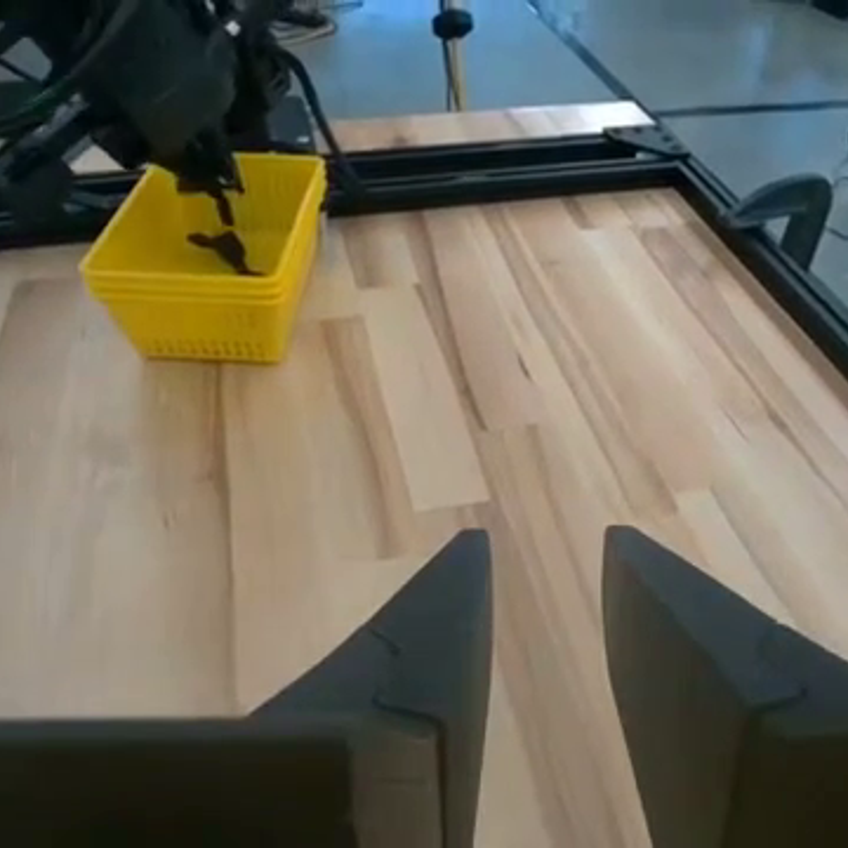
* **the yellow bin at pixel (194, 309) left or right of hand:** Left.
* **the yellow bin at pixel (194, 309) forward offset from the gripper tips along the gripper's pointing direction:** 0.34 m.
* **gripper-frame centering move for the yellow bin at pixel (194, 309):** 0.18 m left / 0.03 m down.
